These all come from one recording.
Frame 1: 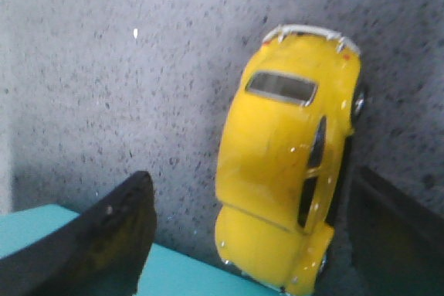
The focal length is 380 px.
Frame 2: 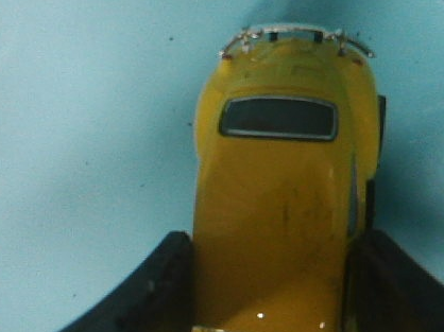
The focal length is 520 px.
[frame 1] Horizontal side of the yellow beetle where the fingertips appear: left
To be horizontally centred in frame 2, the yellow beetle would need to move left.
